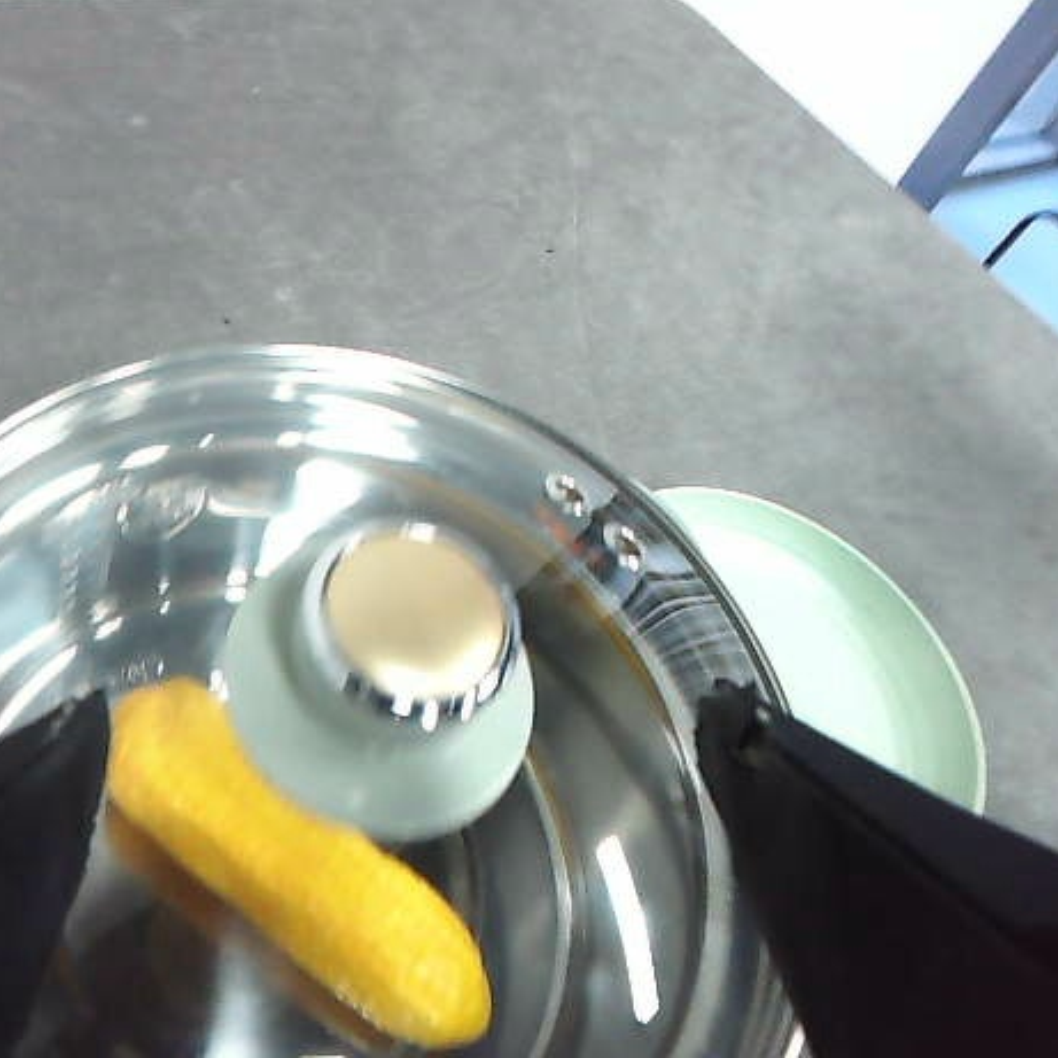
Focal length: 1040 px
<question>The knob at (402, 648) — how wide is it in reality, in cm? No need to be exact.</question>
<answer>4 cm</answer>
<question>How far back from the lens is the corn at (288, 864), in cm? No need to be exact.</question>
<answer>That's 28 cm.</answer>
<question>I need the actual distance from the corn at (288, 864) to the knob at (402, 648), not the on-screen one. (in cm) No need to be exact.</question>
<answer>They're about 11 cm apart.</answer>
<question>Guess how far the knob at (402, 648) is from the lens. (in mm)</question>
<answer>Roughly 205 mm.</answer>
